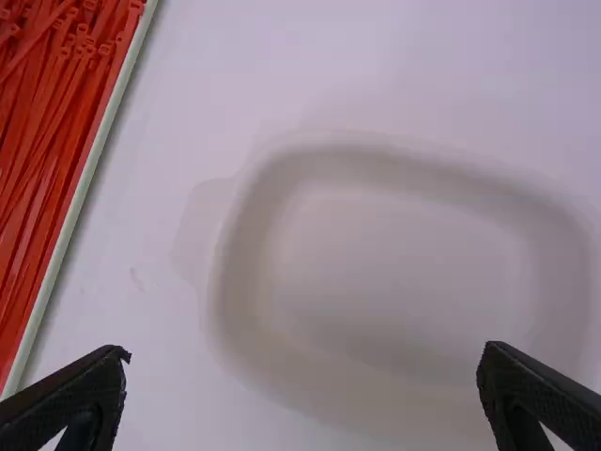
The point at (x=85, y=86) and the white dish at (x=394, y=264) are 9.9 inches apart.
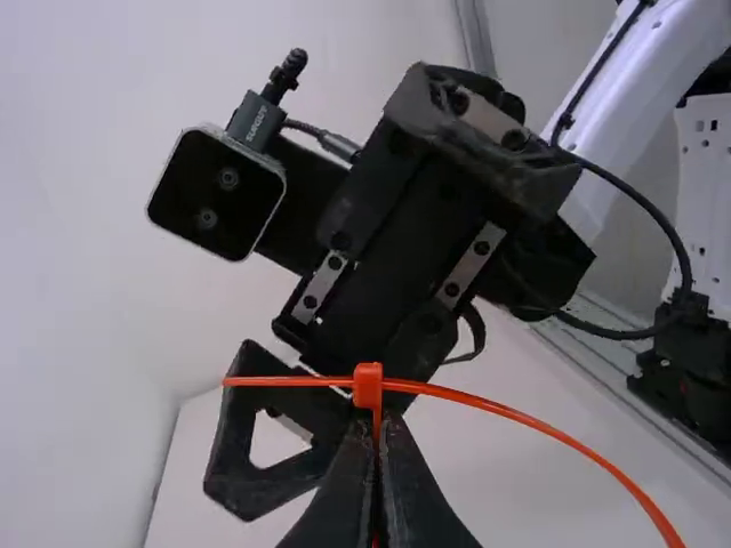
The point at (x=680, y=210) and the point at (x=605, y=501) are 12.4 inches apart.
